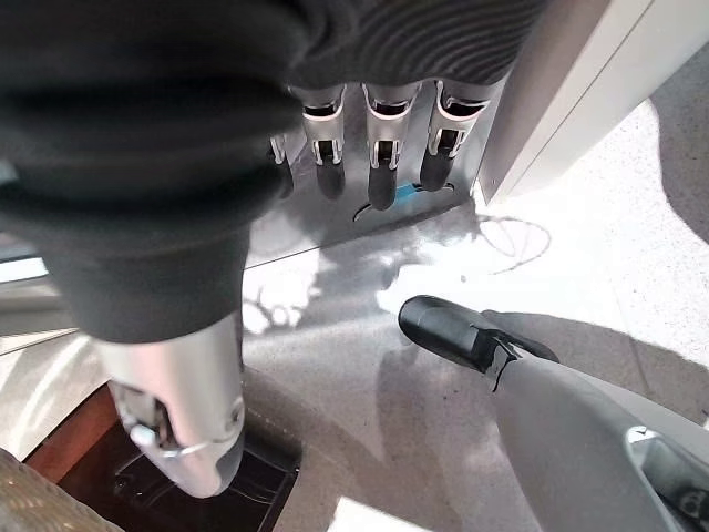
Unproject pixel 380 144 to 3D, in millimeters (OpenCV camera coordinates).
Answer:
(18, -58, 148)

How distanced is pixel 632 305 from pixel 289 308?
490mm

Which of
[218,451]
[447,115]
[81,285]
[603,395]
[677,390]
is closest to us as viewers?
[81,285]

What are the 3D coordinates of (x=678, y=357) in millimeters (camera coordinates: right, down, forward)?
(456, 100, 466)

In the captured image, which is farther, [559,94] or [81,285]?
[559,94]

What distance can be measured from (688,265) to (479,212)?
10.97 inches

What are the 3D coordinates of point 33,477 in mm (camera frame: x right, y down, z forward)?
(-199, 127, 227)

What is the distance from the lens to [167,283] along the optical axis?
58 mm

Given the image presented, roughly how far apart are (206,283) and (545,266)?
55.2 cm

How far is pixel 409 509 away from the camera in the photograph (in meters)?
0.518

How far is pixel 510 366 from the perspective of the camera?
0.300 m

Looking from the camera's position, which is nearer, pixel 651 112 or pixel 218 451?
pixel 218 451

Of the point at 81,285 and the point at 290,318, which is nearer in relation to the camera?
the point at 81,285

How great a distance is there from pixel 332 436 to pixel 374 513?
126 millimetres

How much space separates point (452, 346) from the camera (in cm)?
46.5

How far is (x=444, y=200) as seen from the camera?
0.492 meters

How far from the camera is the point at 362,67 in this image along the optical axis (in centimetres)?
7.1

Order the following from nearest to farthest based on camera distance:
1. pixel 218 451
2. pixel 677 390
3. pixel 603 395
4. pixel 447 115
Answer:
pixel 218 451
pixel 447 115
pixel 603 395
pixel 677 390

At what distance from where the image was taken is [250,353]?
570 millimetres

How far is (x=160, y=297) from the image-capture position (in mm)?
59

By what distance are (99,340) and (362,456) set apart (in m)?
0.539

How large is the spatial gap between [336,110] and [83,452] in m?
0.580

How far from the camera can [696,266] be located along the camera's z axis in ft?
1.528
